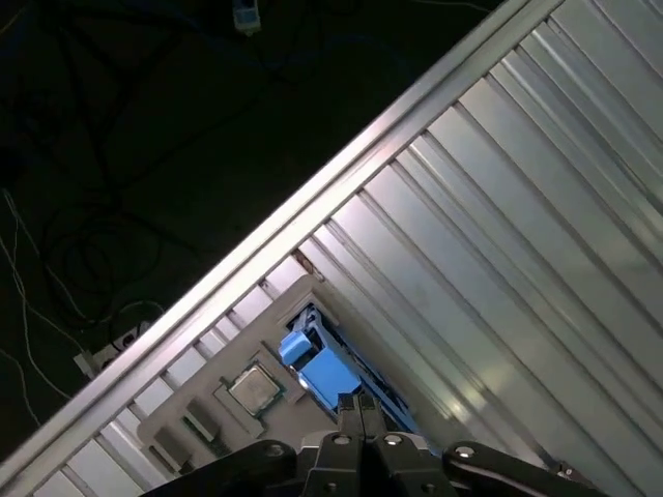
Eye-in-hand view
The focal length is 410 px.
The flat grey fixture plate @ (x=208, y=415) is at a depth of 34.6 centimetres.
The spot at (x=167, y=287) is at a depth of 117.1 centimetres.
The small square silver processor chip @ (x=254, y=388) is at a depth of 34.1 centimetres.
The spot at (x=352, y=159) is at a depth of 36.6 centimetres.
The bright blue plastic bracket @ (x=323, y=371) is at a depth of 20.8 centimetres.
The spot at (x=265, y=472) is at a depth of 10.1 centimetres.
